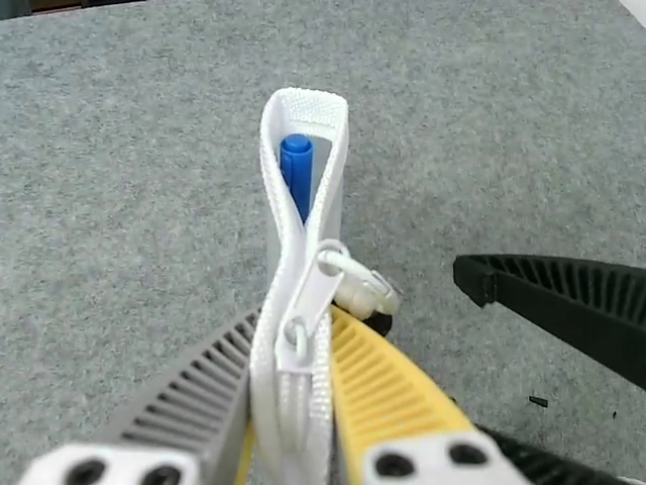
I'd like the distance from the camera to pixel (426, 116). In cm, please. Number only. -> 45.3
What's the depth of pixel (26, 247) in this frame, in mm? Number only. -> 321
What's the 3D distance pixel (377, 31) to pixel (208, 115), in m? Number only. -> 0.218
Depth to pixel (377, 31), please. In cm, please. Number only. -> 49.6
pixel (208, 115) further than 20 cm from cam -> Yes.
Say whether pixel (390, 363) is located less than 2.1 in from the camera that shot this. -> No.
